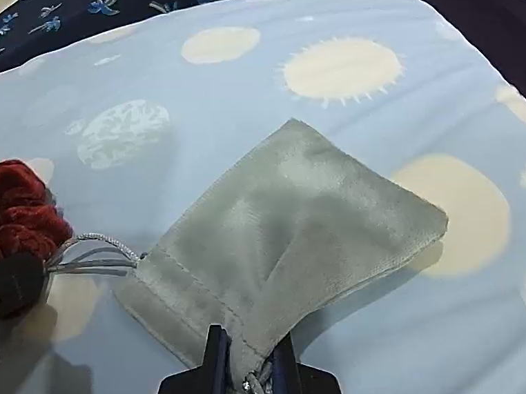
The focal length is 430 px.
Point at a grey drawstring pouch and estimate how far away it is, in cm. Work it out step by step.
Pixel: (299, 227)
Endpoints: (180, 357), (369, 169)
Size in pixels = sqrt((369 - 180)**2 + (357 - 169)**2) = 267 px
Real size ~ 8.9 cm
Depth = focal length * real size / size in pixels = 430 * 8.9 / 267 = 14.3 cm
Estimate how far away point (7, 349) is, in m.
0.142
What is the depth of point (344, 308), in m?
0.129
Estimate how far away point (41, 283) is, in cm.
14.9
